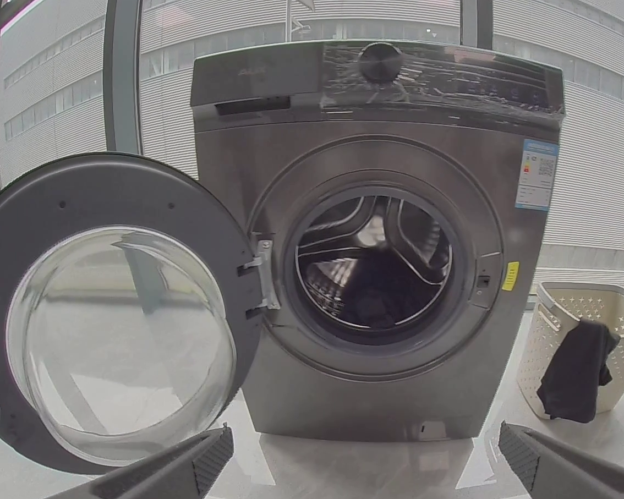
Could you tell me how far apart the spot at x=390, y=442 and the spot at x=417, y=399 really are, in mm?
about 173 millimetres
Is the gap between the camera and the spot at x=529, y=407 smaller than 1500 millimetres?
yes
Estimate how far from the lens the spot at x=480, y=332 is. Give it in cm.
about 46 centimetres
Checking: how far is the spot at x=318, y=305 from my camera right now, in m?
about 0.60 metres
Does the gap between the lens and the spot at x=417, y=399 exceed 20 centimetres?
yes
